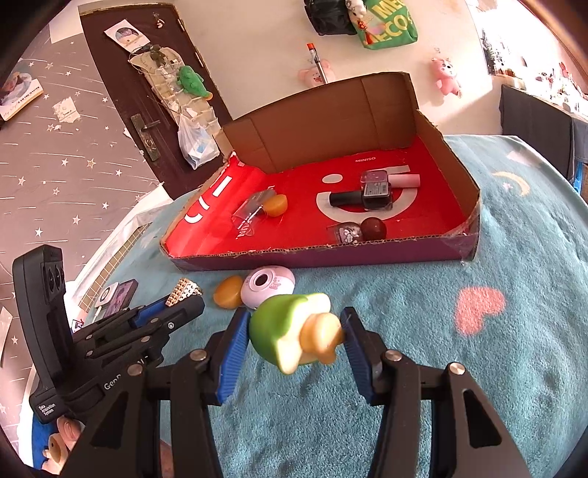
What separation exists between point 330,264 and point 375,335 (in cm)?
12.5

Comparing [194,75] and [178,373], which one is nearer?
[178,373]

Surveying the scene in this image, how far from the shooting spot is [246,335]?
4.13 inches

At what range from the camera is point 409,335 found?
0.140m

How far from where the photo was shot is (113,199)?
0.612m

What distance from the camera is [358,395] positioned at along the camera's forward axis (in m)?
0.126

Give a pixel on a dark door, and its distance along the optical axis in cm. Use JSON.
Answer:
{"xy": [147, 92], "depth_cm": 70.8}

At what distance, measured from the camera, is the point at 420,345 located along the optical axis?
0.131m

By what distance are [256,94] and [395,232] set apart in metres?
1.440

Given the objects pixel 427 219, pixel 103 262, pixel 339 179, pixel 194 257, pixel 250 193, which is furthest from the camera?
pixel 103 262

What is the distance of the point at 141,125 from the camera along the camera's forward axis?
0.727 metres

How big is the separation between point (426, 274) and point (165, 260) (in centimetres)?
40.6

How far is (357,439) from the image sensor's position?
4.06 inches

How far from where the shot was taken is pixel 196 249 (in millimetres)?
305

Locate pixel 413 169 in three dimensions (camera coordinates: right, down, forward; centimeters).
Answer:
(17.2, -12.4, 27.6)

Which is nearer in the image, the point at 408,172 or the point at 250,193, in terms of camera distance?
the point at 408,172

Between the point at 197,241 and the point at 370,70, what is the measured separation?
131.0cm

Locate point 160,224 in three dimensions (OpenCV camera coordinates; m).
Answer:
(-0.372, -0.086, 0.543)
